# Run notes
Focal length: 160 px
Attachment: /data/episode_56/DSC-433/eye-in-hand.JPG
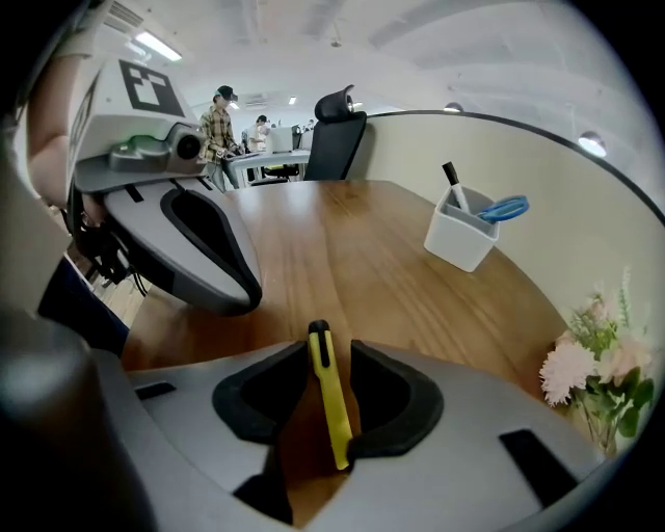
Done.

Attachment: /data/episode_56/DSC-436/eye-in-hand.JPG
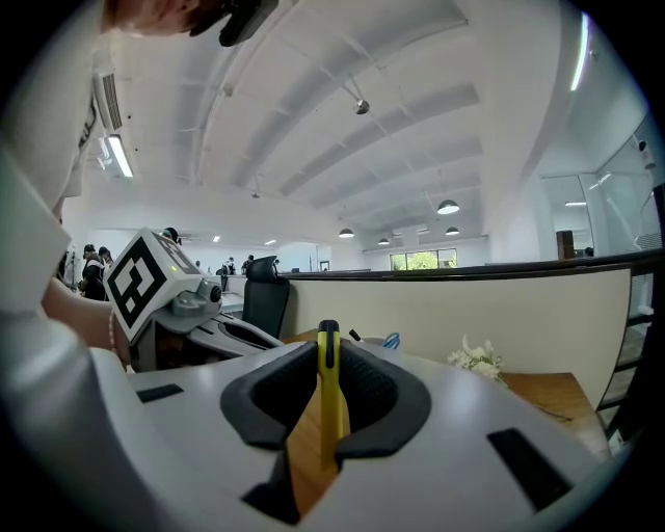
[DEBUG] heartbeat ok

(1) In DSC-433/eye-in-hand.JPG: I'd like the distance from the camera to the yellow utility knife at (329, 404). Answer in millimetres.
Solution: Approximately 78 mm.
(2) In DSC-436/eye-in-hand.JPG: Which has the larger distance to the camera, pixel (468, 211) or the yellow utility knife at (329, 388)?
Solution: Pixel (468, 211).
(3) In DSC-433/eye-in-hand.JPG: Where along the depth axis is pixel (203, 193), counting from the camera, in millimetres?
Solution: Approximately 95 mm.
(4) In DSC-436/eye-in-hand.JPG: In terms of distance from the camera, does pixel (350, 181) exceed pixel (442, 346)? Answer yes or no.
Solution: Yes.
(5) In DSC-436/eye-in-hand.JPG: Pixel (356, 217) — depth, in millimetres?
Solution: Approximately 5819 mm.
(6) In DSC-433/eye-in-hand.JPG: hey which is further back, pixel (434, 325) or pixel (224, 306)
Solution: Pixel (434, 325).
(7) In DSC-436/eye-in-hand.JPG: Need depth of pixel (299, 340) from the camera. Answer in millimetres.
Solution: Approximately 651 mm.
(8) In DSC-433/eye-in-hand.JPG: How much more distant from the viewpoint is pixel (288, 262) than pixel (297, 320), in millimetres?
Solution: Approximately 55 mm.
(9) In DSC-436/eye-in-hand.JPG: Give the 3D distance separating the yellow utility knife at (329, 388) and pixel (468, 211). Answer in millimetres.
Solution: Approximately 6733 mm.
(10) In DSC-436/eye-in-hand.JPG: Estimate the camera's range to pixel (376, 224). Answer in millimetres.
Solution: Approximately 6090 mm.
